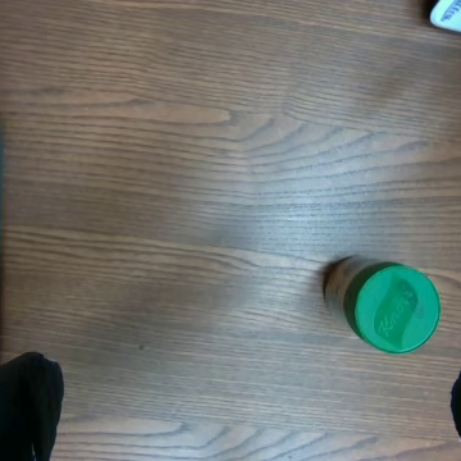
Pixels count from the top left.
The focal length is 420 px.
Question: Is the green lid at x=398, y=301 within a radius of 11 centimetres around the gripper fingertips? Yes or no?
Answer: no

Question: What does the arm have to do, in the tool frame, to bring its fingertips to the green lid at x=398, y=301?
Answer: 10.5 centimetres to the right / 10.6 centimetres down / 17.9 centimetres forward

